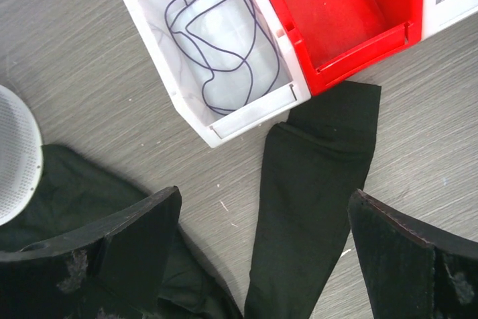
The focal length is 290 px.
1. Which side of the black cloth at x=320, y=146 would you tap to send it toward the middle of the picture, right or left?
right
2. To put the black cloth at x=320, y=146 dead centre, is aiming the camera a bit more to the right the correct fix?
yes
